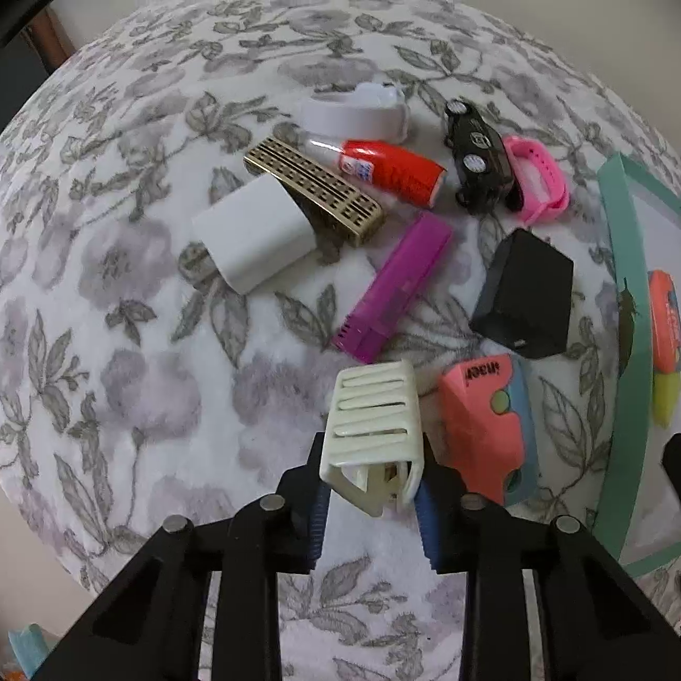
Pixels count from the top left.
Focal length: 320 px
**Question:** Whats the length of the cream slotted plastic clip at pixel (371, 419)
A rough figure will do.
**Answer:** 56 millimetres.

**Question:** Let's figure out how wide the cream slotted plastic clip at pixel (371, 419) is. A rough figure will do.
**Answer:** 30 millimetres.

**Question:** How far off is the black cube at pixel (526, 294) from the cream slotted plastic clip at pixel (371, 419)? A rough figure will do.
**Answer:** 86 millimetres.

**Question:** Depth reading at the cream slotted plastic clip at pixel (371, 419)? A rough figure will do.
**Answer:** 99 millimetres.

